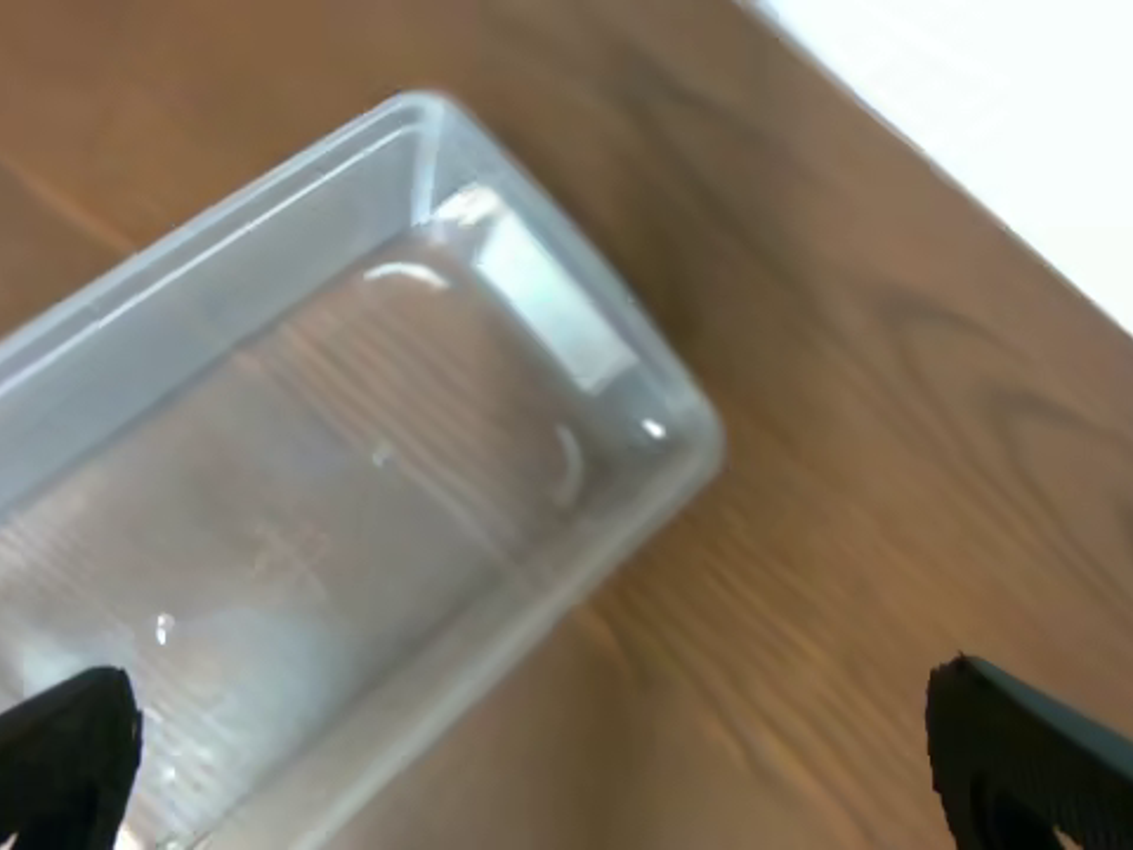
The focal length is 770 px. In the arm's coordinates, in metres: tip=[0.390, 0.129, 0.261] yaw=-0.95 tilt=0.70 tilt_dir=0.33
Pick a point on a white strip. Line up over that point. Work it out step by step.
White strip: pixel (1120, 142)
Spot straight below the gripper: (415, 615)
Offset right in the picture ~ 0.331 m
Offset up in the picture ~ 0.233 m
Picture right, in the arm's axes = (cos(yaw), sin(yaw)) = (cos(-0.95), sin(-0.95)) = (0.582, -0.813)
Picture up, in the arm's axes = (-sin(yaw), cos(yaw)) = (0.813, 0.582)
Move = offset right * picture right + offset up * picture up = 0.331 * (0.582, -0.813) + 0.233 * (0.813, 0.582) = (0.382, -0.133) m
Target = tip + move = (0.390, 0.129) + (0.382, -0.133) = (0.772, -0.004) m
Distance to move = sqrt(0.382**2 + (-0.133)**2) = 0.404 m
Lined up before moving (within 0.02 m)? 0.404 >= 0.02, so no
